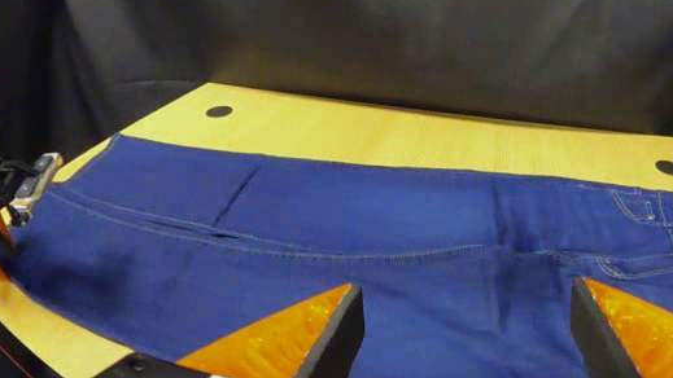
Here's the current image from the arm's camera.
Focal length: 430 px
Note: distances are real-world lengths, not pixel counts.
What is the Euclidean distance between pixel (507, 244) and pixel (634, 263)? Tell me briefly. Roughly 5.7 in in a straight line.
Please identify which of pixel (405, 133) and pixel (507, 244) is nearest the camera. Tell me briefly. Pixel (507, 244), I think.
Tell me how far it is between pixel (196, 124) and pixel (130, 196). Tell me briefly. Somewhere around 8.8 in.
